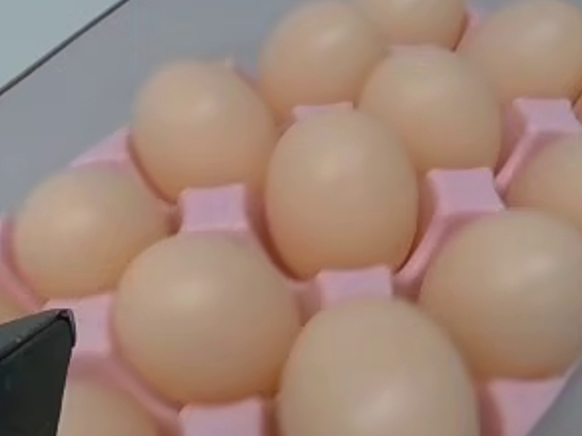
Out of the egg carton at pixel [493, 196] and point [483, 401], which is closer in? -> point [483, 401]
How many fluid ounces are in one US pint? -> There are 16 US fluid ounces in one US pint.
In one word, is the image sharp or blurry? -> Blurry
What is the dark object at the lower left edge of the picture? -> It looks like the tip of a dark gripper finger.
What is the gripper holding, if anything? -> Nothing that can be seen
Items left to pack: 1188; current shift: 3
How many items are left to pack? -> There are 1188 items left to pack.
